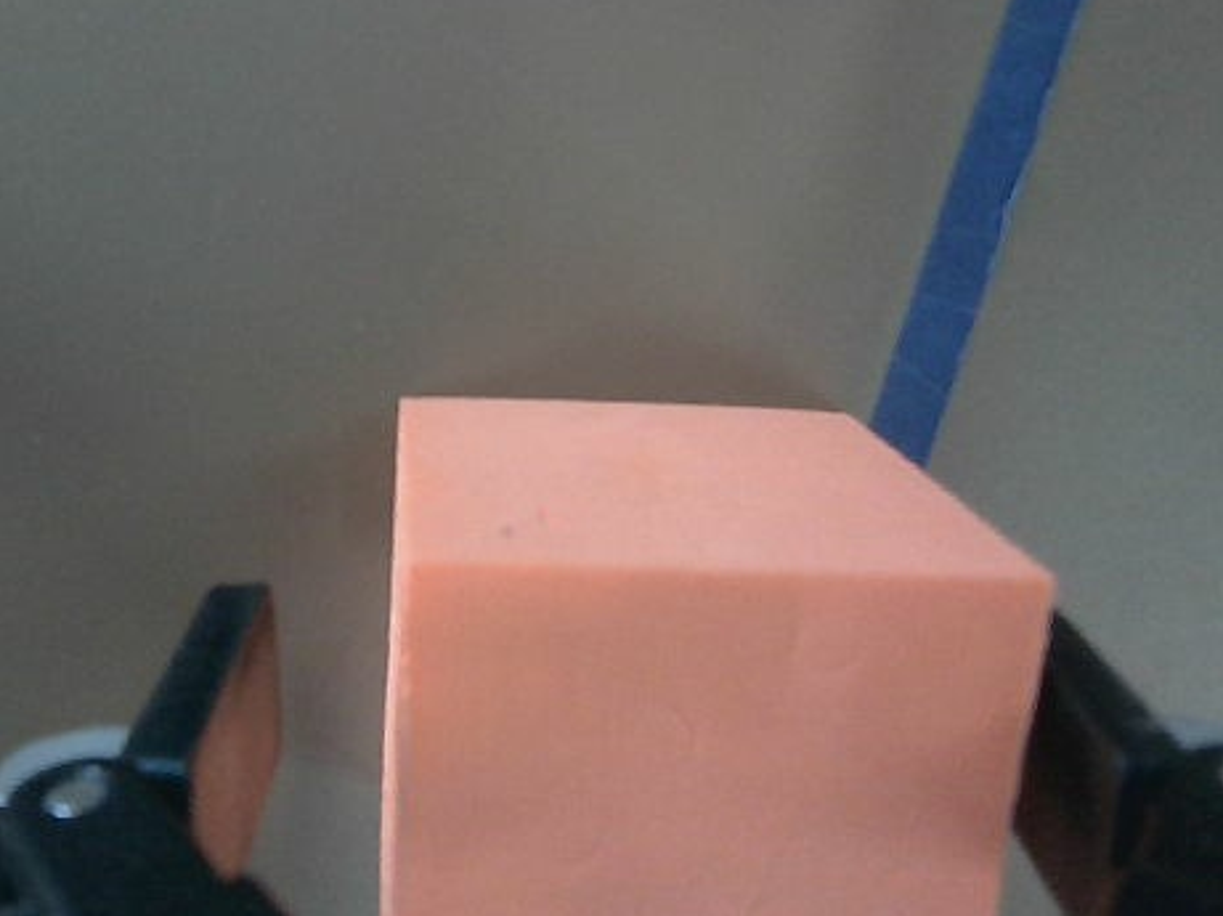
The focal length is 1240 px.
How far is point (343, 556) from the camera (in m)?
0.17
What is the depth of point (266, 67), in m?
0.16
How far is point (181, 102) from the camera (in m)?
0.16
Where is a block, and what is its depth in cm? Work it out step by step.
Location: (714, 659)
Edge pixels: (392, 680), (1033, 697)
Apparent span = sqrt((1033 - 392)^2 + (697 - 680)^2) = 641 px
Real span ≈ 5.9 cm
Depth = focal length * real span / apparent span = 1240 * 5.9 / 641 = 11.4 cm
